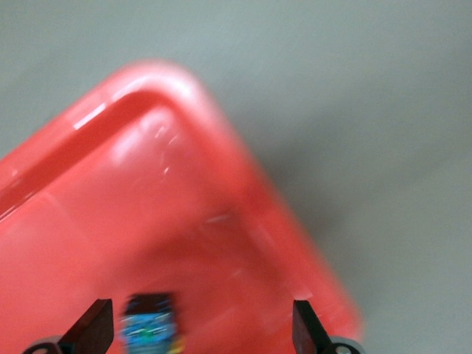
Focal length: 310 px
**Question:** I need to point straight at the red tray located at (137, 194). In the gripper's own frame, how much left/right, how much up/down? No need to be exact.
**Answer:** left by 2 inches, up by 2 inches

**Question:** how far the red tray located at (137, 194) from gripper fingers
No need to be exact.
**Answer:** 4 inches

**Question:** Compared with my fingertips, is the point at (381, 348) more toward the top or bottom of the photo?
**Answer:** bottom

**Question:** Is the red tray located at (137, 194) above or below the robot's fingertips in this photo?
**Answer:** above

